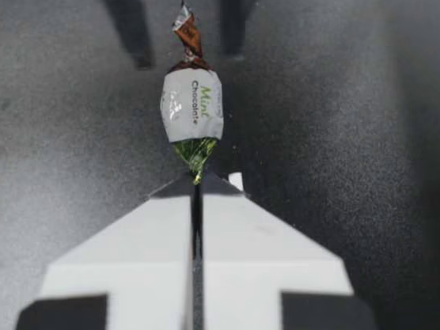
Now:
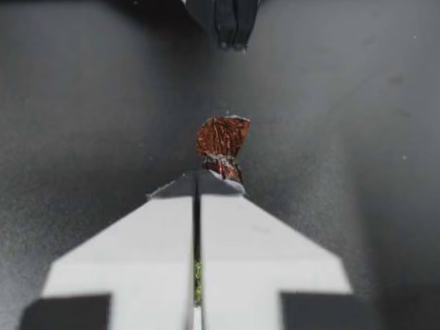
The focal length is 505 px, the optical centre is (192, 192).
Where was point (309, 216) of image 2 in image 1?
[350, 116]
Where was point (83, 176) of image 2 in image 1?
[116, 93]
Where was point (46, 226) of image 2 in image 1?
[88, 150]
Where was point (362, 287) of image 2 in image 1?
[405, 187]
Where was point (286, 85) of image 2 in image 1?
out of view
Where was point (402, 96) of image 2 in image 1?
out of view
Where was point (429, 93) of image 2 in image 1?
out of view
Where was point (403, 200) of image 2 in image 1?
out of view
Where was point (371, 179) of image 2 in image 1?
[415, 67]
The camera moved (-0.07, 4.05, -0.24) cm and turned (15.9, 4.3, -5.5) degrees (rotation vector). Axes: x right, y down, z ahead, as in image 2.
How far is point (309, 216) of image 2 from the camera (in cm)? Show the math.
Match in image 1: (350, 116)
Lens distortion: small
Without the rotation = (350, 116) rotated by (-15.9, -4.3, 5.5) degrees = (309, 270)
Disparity in y = 270 - 216 = 54 px
Pixels from centre = 270 - 192 = 78 px
Depth = (focal length × move down - pixels from centre × move ahead) / disparity = (505 × 4.05 - 78 × (-0.24)) / 54 = (2045.25 - (-18.72)) / 54 = 2063.97 / 54 = 38.2 cm
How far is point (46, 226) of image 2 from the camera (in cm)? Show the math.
Match in image 1: (88, 150)
Lens distortion: small
Without the rotation = (88, 150) rotated by (-15.9, -4.3, 5.5) degrees = (44, 280)
Disparity in y = 280 - 226 = 54 px
Pixels from centre = 280 - 192 = 88 px
Depth = (focal length × move down - pixels from centre × move ahead) / disparity = (505 × 4.05 - 88 × (-0.24)) / 54 = (2045.25 - (-21.12)) / 54 = 2066.37 / 54 = 38.3 cm
